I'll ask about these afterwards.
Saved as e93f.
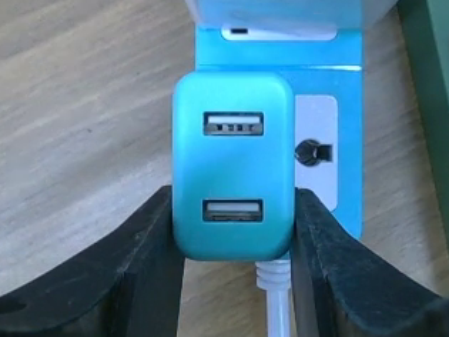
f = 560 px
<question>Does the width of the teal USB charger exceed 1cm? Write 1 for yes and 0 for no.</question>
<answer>1</answer>
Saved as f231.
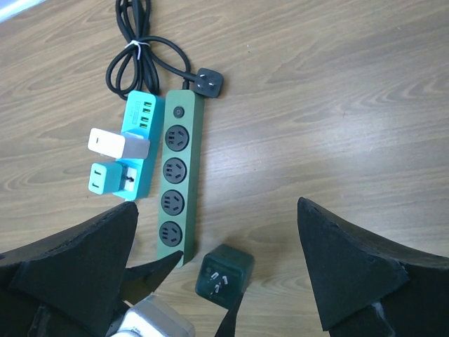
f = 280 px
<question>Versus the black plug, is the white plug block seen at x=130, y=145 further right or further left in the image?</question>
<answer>left</answer>
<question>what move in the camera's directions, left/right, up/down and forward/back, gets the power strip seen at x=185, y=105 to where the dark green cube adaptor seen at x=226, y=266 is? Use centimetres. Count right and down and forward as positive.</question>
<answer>(+5.7, +20.4, -4.1)</answer>
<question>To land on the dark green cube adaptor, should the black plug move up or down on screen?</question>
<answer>down</answer>
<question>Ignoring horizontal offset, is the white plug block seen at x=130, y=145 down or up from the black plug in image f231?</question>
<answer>down</answer>
